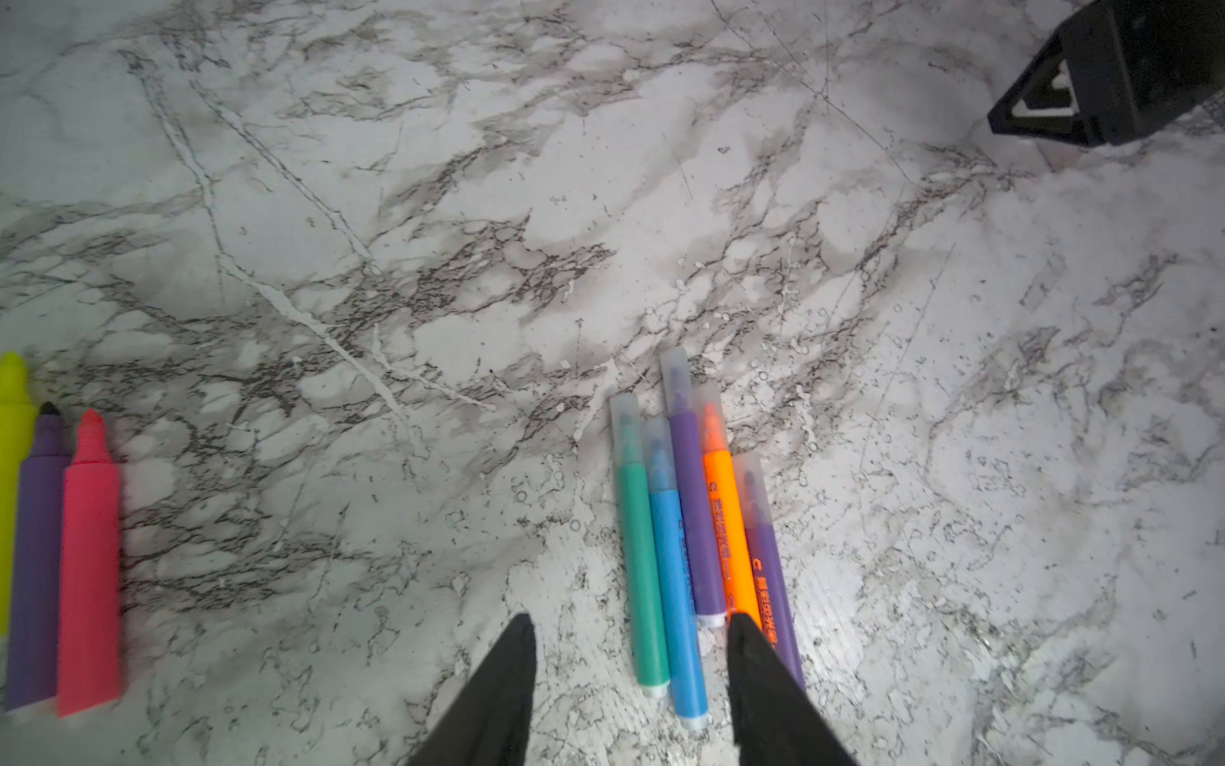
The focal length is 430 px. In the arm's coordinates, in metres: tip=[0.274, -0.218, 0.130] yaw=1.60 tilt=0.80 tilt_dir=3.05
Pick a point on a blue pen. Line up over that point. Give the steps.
Blue pen: at (691, 706)
Where the gripper would land: (596, 582)
Error right in the image: about 0.042 m
Error up in the image: about -0.046 m
Image right, in the arm's axes = (cos(yaw), sin(yaw)) = (cos(1.60), sin(1.60)) = (-0.029, 1.000)
Image up, in the arm's axes = (-sin(yaw), cos(yaw)) = (-1.000, -0.029)
Move = error right * image right + error up * image up = 0.042 * (-0.029, 1.000) + (-0.046) * (-1.000, -0.029) = (0.045, 0.043) m
New position = tip + move = (0.274, -0.218) + (0.045, 0.043) = (0.319, -0.175) m
Distance to move = sqrt(0.045^2 + 0.043^2) = 0.062 m
Lined up before moving (within 0.02 m)? 0.062 >= 0.02, so no
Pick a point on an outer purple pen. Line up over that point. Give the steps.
Outer purple pen: at (678, 389)
Where the gripper would land: (596, 582)
Error right in the image: about 0.042 m
Error up in the image: about 0.092 m
Image right, in the arm's axes = (cos(yaw), sin(yaw)) = (cos(1.60), sin(1.60)) = (-0.029, 1.000)
Image up, in the arm's axes = (-sin(yaw), cos(yaw)) = (-1.000, -0.029)
Move = error right * image right + error up * image up = 0.042 * (-0.029, 1.000) + 0.092 * (-1.000, -0.029) = (-0.093, 0.039) m
New position = tip + move = (0.274, -0.218) + (-0.093, 0.039) = (0.181, -0.179) m
Distance to move = sqrt((-0.093)^2 + 0.039^2) = 0.101 m
Lined up before moving (within 0.02 m)? 0.101 >= 0.02, so no
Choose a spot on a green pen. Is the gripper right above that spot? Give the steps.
Green pen: at (627, 445)
Where the gripper would land: (596, 582)
Error right in the image: about 0.014 m
Error up in the image: about 0.063 m
Image right, in the arm's axes = (cos(yaw), sin(yaw)) = (cos(1.60), sin(1.60)) = (-0.029, 1.000)
Image up, in the arm's axes = (-sin(yaw), cos(yaw)) = (-1.000, -0.029)
Move = error right * image right + error up * image up = 0.014 * (-0.029, 1.000) + 0.063 * (-1.000, -0.029) = (-0.063, 0.012) m
New position = tip + move = (0.274, -0.218) + (-0.063, 0.012) = (0.211, -0.206) m
Distance to move = sqrt((-0.063)^2 + 0.012^2) = 0.064 m
Lined up (within 0.02 m)? 0.064 >= 0.02, so no
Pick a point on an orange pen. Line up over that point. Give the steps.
Orange pen: at (712, 426)
Where the gripper would land: (596, 582)
Error right in the image: about 0.060 m
Error up in the image: about 0.073 m
Image right, in the arm's axes = (cos(yaw), sin(yaw)) = (cos(1.60), sin(1.60)) = (-0.029, 1.000)
Image up, in the arm's axes = (-sin(yaw), cos(yaw)) = (-1.000, -0.029)
Move = error right * image right + error up * image up = 0.060 * (-0.029, 1.000) + 0.073 * (-1.000, -0.029) = (-0.075, 0.058) m
New position = tip + move = (0.274, -0.218) + (-0.075, 0.058) = (0.199, -0.160) m
Distance to move = sqrt((-0.075)^2 + 0.058^2) = 0.095 m
Lined up before moving (within 0.02 m)? 0.095 >= 0.02, so no
